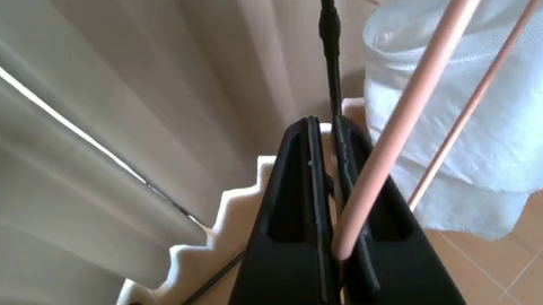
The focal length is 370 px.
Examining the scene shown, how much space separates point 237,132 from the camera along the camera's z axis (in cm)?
106.7

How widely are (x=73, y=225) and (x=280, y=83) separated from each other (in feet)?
2.041

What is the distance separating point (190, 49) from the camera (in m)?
0.777

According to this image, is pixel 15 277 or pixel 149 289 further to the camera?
pixel 149 289

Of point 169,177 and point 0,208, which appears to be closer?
point 0,208

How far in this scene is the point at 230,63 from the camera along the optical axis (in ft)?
2.856

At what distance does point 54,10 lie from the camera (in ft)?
1.899

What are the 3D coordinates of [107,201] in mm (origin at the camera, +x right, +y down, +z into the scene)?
(-392, 118, 917)

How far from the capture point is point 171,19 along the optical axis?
2.313 feet

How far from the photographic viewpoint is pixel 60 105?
683mm

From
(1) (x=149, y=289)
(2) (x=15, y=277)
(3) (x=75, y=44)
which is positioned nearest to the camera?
(3) (x=75, y=44)

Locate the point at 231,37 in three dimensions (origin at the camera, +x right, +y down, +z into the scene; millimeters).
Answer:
(-86, -254, 820)

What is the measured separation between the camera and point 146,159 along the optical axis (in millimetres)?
908

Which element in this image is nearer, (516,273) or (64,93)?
(64,93)

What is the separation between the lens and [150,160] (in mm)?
923

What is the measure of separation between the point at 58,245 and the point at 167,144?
0.344m

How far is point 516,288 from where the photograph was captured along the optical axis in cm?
104.2

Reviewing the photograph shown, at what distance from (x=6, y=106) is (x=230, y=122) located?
19.94 inches

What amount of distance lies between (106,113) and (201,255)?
2.316 ft

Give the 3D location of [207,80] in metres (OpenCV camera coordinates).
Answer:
(-0.147, -0.167, 0.863)

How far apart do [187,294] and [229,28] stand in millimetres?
884

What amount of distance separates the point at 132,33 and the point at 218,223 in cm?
81.9

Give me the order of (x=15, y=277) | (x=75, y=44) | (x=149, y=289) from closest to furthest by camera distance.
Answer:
(x=75, y=44)
(x=15, y=277)
(x=149, y=289)
